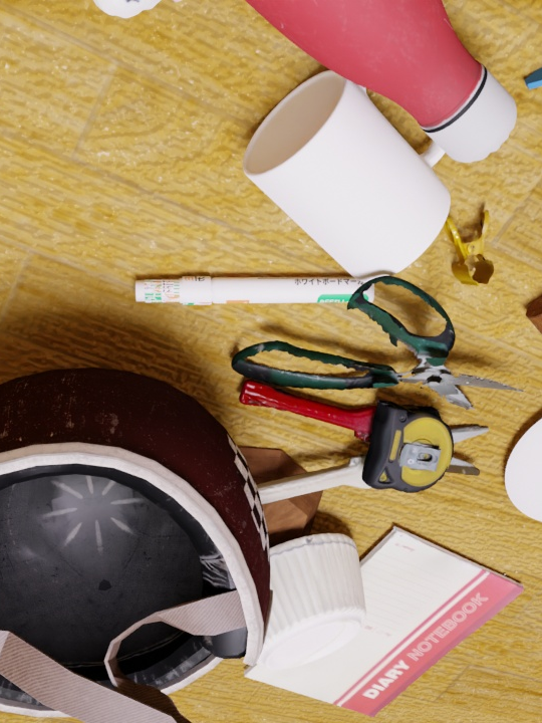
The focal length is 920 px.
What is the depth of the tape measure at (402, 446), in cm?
63.9
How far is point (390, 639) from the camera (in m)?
0.794
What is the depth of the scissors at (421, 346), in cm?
60.2
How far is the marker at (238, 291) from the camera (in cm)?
56.9
